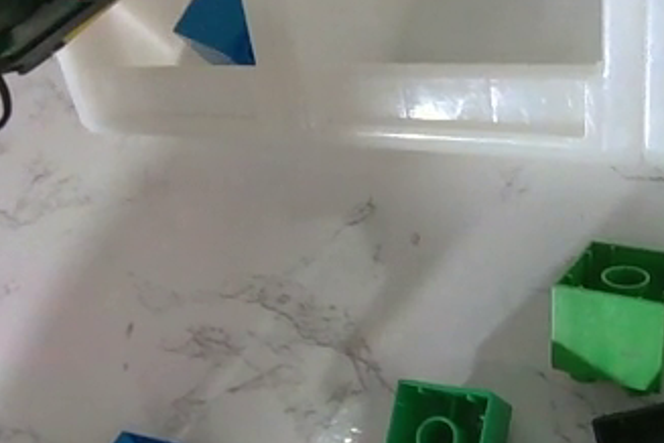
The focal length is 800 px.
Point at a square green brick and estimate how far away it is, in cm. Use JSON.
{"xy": [620, 307], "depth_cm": 21.4}
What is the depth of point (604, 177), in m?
0.260
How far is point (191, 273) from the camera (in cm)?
33.9
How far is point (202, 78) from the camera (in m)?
0.305
